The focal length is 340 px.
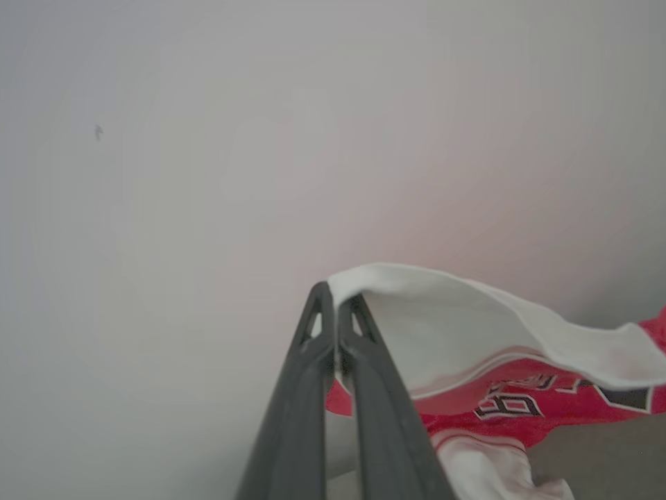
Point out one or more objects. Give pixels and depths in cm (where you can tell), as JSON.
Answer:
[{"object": "white sleeve", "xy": [449, 319]}, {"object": "pale wall", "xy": [171, 138], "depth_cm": 22.5}]

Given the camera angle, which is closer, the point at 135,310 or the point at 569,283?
the point at 135,310

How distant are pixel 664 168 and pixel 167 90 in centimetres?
41.7

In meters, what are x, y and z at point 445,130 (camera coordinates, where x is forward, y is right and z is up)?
(0.249, 0.083, 0.089)

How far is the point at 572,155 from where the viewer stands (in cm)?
27.5

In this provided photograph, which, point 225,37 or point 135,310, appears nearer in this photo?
point 225,37

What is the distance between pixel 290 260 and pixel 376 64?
0.158 meters

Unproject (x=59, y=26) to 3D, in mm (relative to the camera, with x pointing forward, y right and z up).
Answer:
(189, -162, 132)

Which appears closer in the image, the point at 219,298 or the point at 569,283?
the point at 219,298

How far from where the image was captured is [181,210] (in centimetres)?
24.8

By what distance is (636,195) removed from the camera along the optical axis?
0.304m

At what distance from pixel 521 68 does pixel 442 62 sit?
6.1cm

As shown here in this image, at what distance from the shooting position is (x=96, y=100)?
0.683ft

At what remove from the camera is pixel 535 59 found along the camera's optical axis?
235mm

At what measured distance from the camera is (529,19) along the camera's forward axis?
0.222 m

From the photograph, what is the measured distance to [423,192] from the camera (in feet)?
0.886

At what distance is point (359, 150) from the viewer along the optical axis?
247mm

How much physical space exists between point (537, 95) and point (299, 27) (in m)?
0.180
